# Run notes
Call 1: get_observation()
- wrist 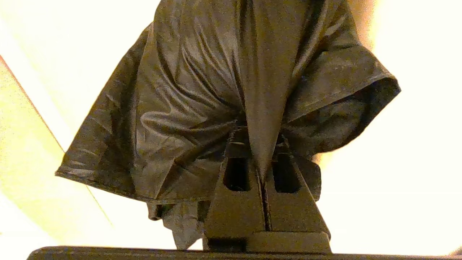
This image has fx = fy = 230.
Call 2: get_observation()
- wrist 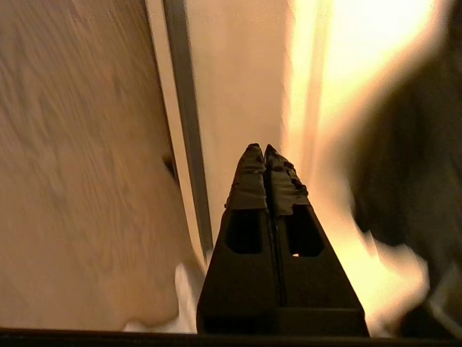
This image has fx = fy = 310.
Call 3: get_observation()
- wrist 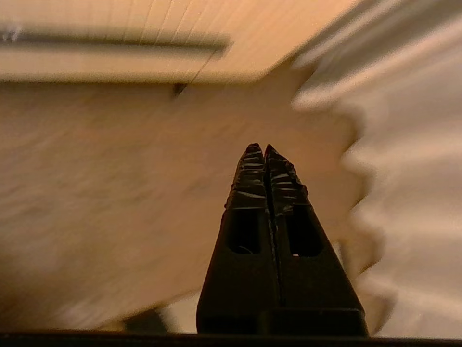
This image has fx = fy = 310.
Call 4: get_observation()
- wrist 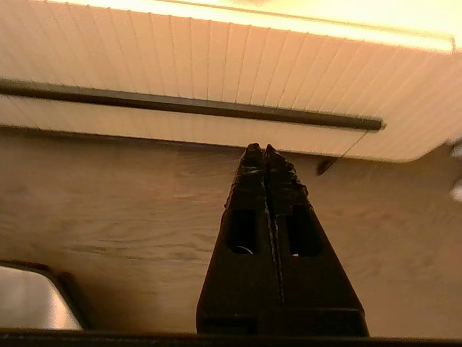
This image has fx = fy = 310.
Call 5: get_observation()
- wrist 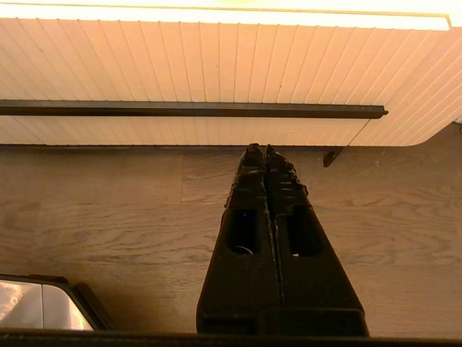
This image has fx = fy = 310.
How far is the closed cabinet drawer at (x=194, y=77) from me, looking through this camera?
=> 407 mm.
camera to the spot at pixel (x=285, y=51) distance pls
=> 362 mm.
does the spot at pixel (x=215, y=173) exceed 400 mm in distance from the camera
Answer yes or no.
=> Yes.
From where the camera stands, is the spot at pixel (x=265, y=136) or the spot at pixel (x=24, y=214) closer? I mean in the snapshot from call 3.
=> The spot at pixel (x=24, y=214).
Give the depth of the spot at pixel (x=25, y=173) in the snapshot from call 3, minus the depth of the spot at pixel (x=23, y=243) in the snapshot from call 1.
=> -173 mm.
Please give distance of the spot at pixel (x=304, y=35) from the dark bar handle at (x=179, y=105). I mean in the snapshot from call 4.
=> 203 mm.
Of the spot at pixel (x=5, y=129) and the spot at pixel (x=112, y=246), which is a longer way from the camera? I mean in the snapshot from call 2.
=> The spot at pixel (x=112, y=246).
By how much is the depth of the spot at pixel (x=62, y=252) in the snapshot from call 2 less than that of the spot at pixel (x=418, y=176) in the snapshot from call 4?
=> 105 mm.
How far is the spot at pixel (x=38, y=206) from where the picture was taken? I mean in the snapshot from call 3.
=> 568 mm.
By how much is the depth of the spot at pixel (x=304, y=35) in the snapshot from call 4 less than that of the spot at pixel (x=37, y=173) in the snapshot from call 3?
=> 239 mm.
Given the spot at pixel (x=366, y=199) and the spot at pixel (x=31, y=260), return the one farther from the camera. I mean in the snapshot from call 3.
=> The spot at pixel (x=366, y=199).
